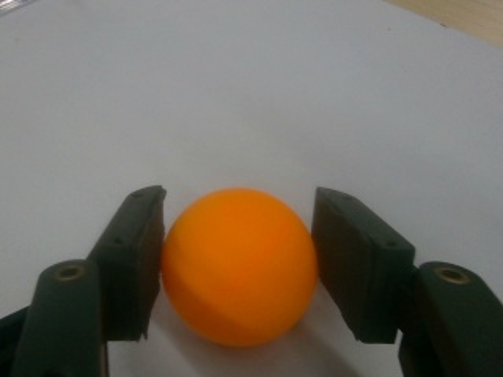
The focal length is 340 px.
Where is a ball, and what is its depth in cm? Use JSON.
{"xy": [236, 263], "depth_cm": 6.8}
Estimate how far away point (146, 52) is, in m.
0.177
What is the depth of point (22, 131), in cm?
15.0
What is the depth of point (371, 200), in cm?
12.6
